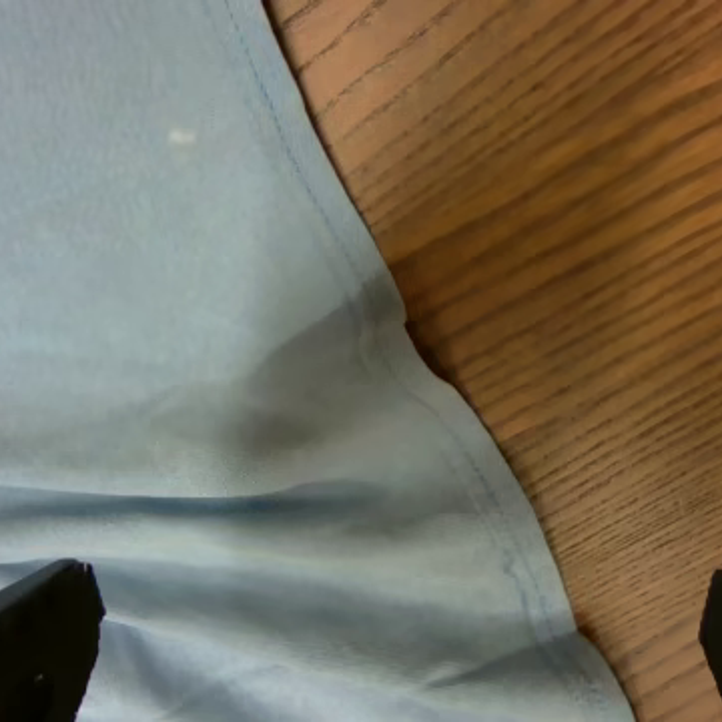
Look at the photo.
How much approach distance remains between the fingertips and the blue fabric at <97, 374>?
4.4 in.
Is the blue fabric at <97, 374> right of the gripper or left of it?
Left.
